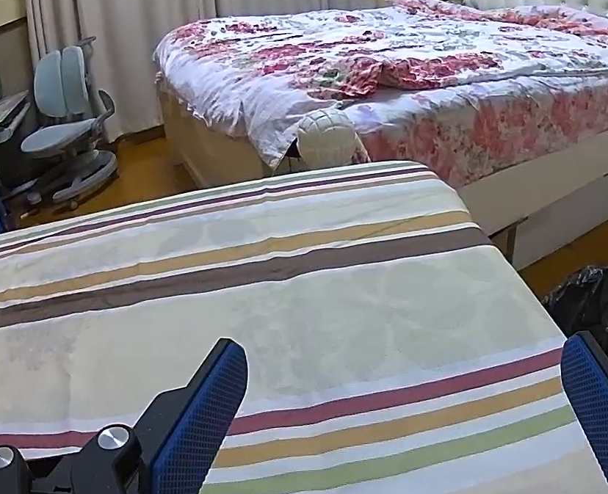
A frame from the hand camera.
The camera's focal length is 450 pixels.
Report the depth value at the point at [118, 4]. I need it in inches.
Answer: ~90.8 inches
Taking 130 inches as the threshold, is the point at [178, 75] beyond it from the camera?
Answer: No
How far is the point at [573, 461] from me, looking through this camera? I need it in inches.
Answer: ~6.9 inches
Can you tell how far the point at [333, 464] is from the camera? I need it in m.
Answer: ~0.206 meters
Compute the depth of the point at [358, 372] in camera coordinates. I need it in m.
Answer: ~0.254 meters
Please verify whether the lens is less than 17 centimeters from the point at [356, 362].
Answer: No
